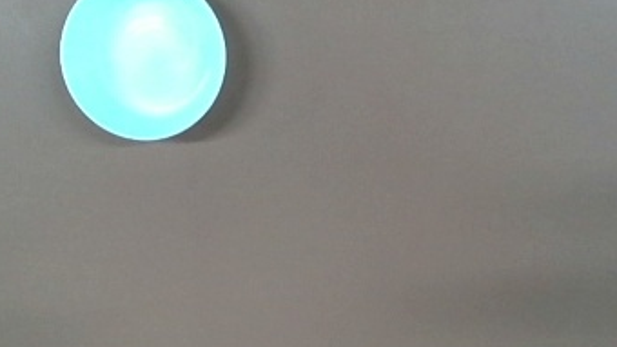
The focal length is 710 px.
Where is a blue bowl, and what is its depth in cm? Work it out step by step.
Location: (144, 59)
Endpoints: (58, 55), (227, 55)
Size in the image = 227 - 58 = 169 px
Real size ~ 12.1 cm
Distance = focal length * real size / size in the image = 710 * 12.1 / 169 = 50.8 cm
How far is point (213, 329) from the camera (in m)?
0.580
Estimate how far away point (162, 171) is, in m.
0.557
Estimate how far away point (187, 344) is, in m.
0.584
